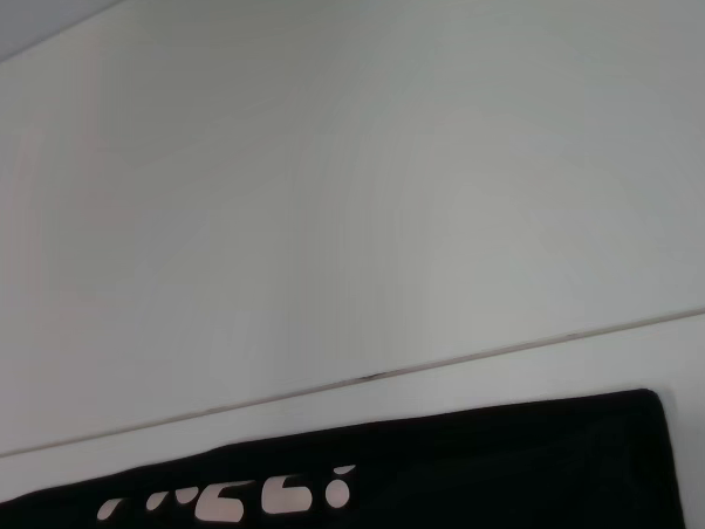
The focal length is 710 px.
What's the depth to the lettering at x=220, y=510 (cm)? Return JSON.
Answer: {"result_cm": 39.5}
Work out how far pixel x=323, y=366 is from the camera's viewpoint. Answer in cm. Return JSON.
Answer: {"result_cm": 42.6}
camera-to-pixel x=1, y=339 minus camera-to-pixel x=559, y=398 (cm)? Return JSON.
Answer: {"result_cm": 25.8}
